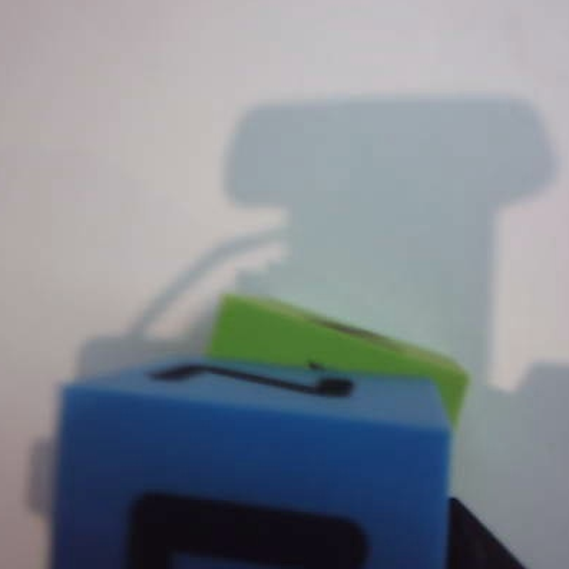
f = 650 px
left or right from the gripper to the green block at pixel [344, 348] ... right
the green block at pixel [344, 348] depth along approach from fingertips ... 0.043 m
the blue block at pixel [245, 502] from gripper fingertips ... 0.017 m
